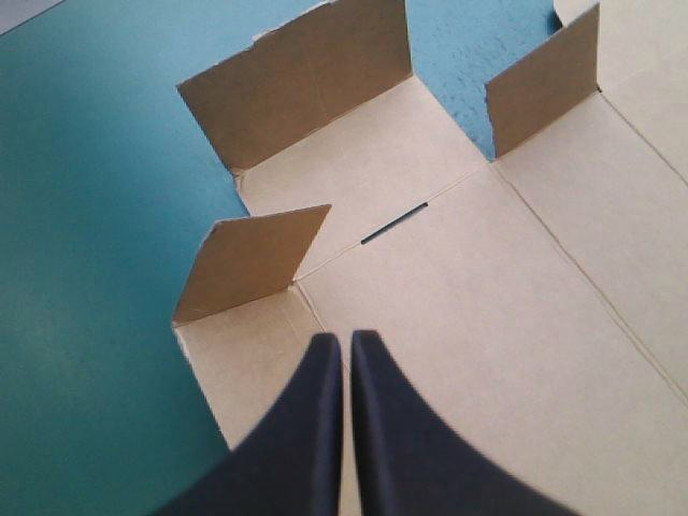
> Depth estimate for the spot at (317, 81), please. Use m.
About 0.391 m.
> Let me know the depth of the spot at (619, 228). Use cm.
About 37.9 cm.
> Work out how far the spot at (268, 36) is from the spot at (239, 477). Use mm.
About 316 mm.
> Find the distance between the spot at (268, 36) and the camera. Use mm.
About 340 mm.
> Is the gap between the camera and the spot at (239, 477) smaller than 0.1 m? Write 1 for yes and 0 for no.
1
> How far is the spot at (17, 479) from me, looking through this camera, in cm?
About 35.7 cm.
